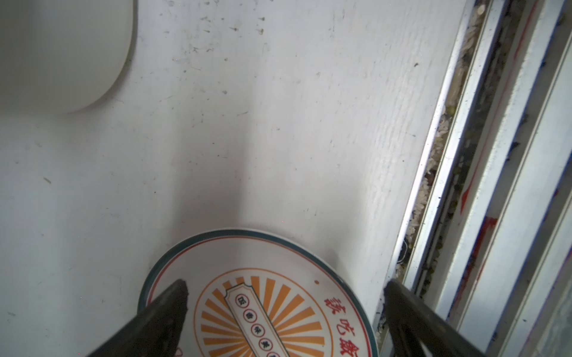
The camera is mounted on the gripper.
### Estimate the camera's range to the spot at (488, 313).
Roughly 13.3 cm.

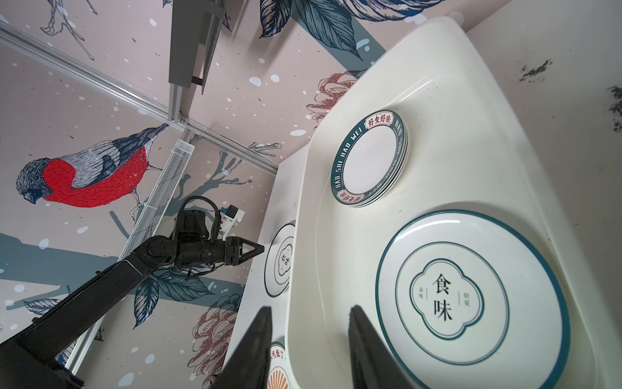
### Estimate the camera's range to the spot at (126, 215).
Roughly 67.8 cm.

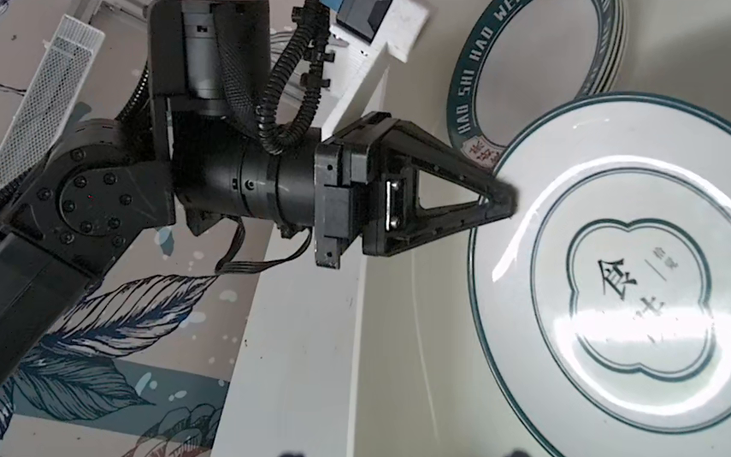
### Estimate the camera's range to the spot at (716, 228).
Roughly 24.3 cm.

